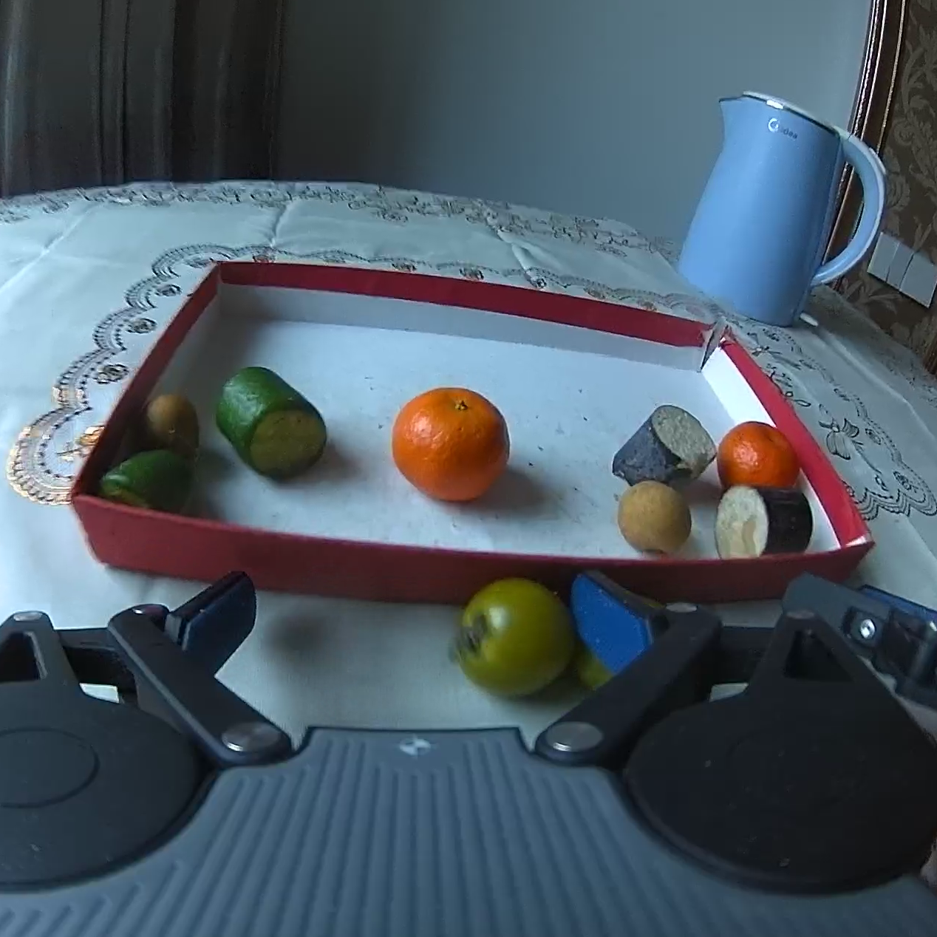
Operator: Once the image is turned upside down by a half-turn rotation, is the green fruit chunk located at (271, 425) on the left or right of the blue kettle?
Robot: Right
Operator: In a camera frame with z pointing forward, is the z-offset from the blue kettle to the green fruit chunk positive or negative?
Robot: Negative
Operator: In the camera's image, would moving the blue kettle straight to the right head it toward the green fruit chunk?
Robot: No
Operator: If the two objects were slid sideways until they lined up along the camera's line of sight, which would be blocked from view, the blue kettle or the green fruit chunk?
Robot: The blue kettle
